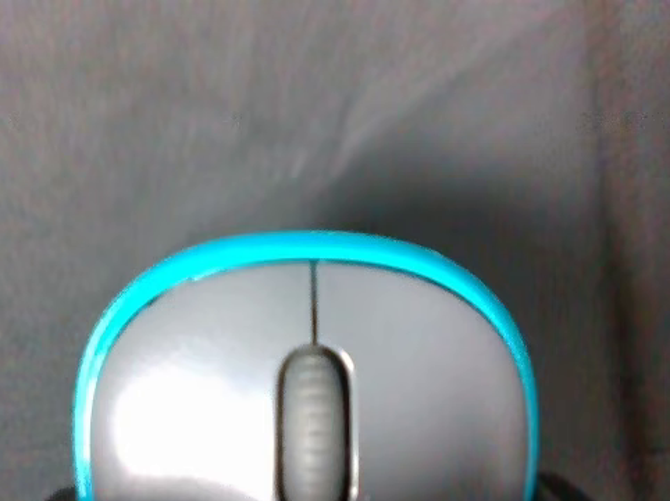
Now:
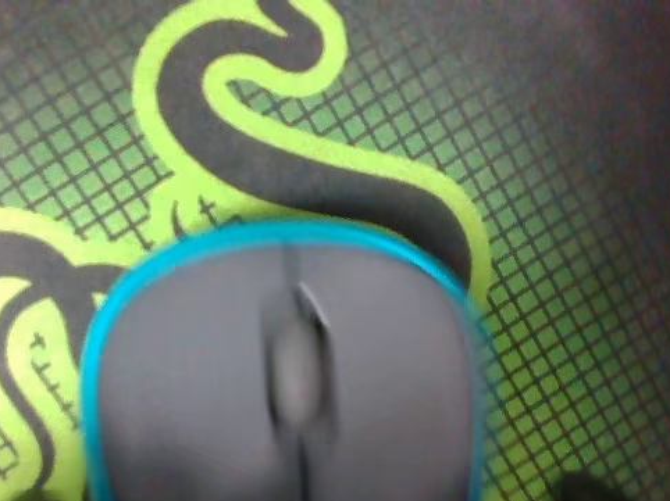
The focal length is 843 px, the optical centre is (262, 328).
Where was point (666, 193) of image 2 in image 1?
out of view
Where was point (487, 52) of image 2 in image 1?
out of view
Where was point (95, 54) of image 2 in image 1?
out of view
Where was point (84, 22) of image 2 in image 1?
out of view
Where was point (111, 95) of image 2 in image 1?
out of view
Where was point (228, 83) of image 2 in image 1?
out of view
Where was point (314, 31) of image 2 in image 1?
out of view
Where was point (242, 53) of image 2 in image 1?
out of view
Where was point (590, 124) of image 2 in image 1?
out of view
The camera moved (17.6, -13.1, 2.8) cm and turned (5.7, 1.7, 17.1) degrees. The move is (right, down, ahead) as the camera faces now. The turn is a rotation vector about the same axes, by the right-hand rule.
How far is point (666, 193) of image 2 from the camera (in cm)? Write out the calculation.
Match in image 1: out of view, so can't triangulate
Depth by eye: about 14.6 cm
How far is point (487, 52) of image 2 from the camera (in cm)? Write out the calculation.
Match in image 1: out of view, so can't triangulate
Depth by eye: about 13.9 cm
